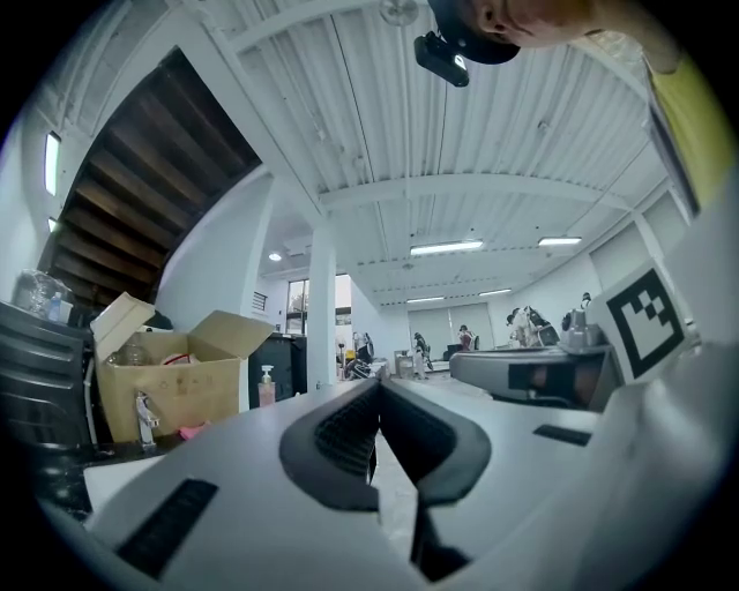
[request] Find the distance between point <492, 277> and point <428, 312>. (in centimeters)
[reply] It comes to 228.4 centimeters.
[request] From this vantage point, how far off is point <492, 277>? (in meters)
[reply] About 4.475 meters from the camera.
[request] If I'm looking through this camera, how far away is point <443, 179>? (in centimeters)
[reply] It's roughly 162.4 centimeters from the lens.
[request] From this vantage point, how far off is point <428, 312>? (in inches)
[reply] About 224.4 inches.
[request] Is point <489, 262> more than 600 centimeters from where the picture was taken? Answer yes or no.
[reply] No.
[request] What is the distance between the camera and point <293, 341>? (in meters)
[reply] Around 1.650 meters.
